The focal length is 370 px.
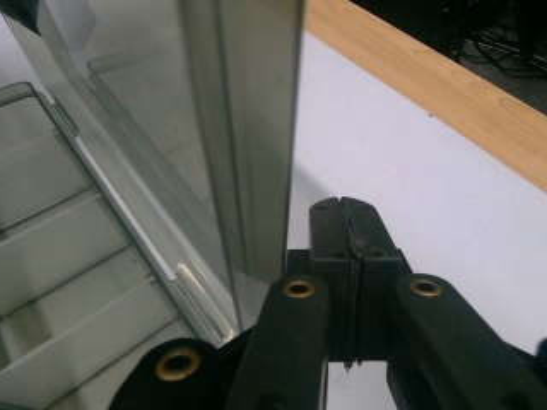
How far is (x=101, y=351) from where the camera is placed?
0.151 meters

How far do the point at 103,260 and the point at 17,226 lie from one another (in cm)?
5.3

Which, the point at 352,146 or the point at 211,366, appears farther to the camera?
the point at 352,146

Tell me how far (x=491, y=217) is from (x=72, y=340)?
209 millimetres

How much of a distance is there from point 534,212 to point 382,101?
0.123 meters

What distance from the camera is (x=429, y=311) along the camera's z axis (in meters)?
0.061

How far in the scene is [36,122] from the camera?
21.8 centimetres

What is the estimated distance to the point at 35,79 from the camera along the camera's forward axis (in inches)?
10.96

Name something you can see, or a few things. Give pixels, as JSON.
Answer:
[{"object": "lid", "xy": [236, 128]}]

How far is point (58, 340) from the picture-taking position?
0.428ft

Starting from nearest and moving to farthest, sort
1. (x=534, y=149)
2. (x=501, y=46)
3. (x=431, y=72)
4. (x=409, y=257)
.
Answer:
(x=409, y=257) → (x=534, y=149) → (x=431, y=72) → (x=501, y=46)

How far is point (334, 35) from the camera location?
341mm

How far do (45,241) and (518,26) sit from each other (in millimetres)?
1752

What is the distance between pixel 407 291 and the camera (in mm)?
67

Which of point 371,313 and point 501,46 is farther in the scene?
point 501,46

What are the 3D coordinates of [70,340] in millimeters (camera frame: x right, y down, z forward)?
(-70, 47, 135)

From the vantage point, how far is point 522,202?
20.7 centimetres

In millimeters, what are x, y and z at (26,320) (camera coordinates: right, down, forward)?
(-108, 51, 172)
